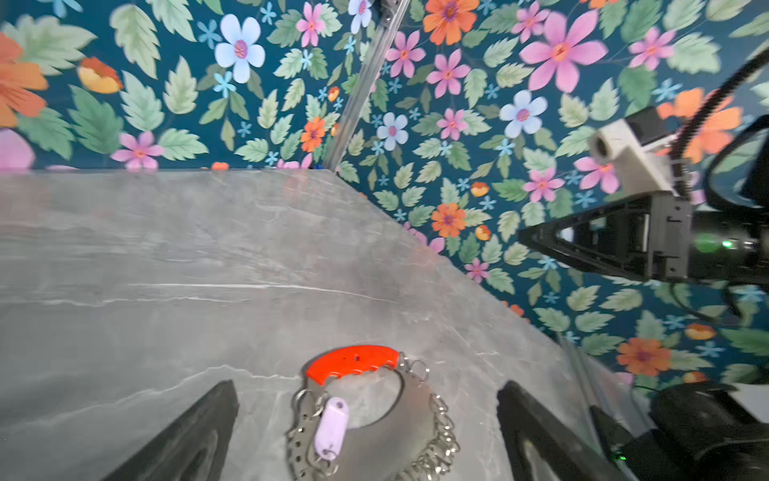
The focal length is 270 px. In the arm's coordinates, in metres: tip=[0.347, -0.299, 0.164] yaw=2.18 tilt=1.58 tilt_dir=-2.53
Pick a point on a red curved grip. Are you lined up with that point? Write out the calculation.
Red curved grip: pixel (353, 361)
Spot straight below the gripper: below the picture
Offset right in the picture ≈ 0.050 m
Offset up in the picture ≈ 0.143 m
Picture right, in the arm's axes = (cos(yaw), sin(yaw)) = (cos(2.18), sin(2.18)) = (-0.572, 0.820)
Picture up, in the arm's axes = (-sin(yaw), cos(yaw)) = (-0.820, -0.572)
Move = offset right × picture right + offset up × picture up = 0.050 × (-0.572, 0.820) + 0.143 × (-0.820, -0.572) = (-0.146, -0.041) m
Goal = tip + move = (0.347, -0.299) + (-0.146, -0.041) = (0.201, -0.340) m
Length of the move = √((-0.146)² + (-0.041)²) = 0.152 m
Lined up (within 0.02 m)? 0.152 ≥ 0.02, so no
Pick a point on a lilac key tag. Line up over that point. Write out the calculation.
Lilac key tag: pixel (331, 429)
Spot straight below the gripper: below the picture
Offset right in the picture ≈ 0.036 m
Offset up in the picture ≈ 0.079 m
Picture right, in the arm's axes = (cos(yaw), sin(yaw)) = (cos(2.18), sin(2.18)) = (-0.572, 0.820)
Picture up, in the arm's axes = (-sin(yaw), cos(yaw)) = (-0.820, -0.572)
Move = offset right × picture right + offset up × picture up = 0.036 × (-0.572, 0.820) + 0.079 × (-0.820, -0.572) = (-0.085, -0.016) m
Goal = tip + move = (0.347, -0.299) + (-0.085, -0.016) = (0.262, -0.315) m
Length of the move = √((-0.085)² + (-0.016)²) = 0.086 m
Lined up before moving (within 0.02 m)? 0.086 ≥ 0.02, so no
